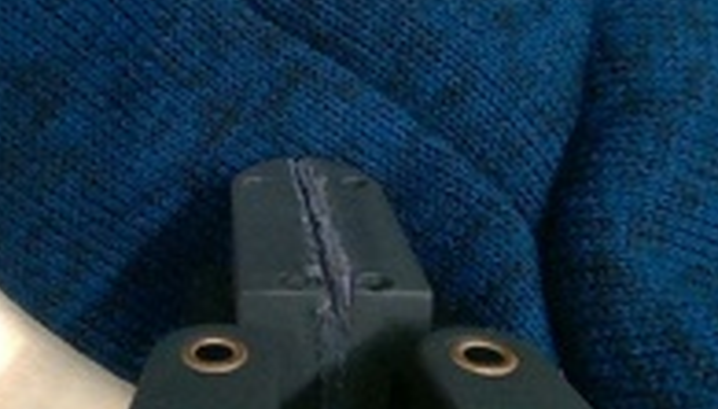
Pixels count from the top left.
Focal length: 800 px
Of the two, the point at (255, 222) and the point at (23, 46), which one is farther back?
It would be the point at (23, 46).
Give the depth of the point at (414, 116) relative to the camera.
About 107mm from the camera.
Tell me the distance between the camera and the point at (675, 123).
Around 129mm.
Does the point at (469, 27) appear closer to the camera than the point at (359, 204) in this picture? Reply YES or NO.
NO
Give the depth of the point at (42, 112) relative to the camera.
109mm from the camera.
Measure how far the point at (359, 204) and the point at (255, 222) are from each other.
Estimated: 13mm.
Estimate how far the point at (414, 116) lies from the point at (42, 112) in the physical scene.
52mm or so.
Please compute the straight-line distance between the point at (469, 27) and the point at (23, 46).
Best guess: 68mm.
